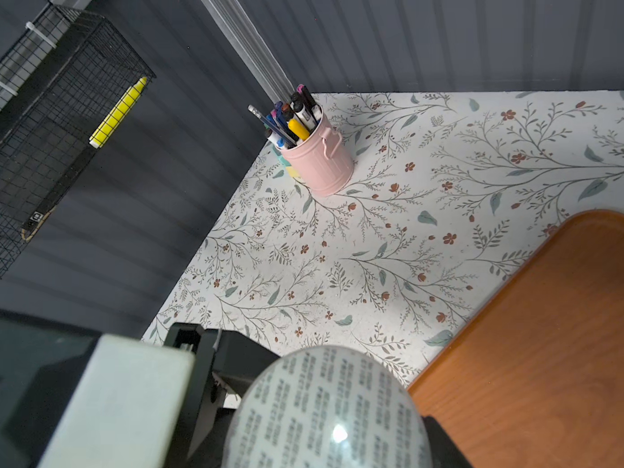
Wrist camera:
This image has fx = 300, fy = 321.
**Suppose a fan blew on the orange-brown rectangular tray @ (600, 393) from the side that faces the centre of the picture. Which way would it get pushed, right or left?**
right

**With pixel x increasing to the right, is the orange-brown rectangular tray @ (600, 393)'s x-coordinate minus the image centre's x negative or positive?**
positive

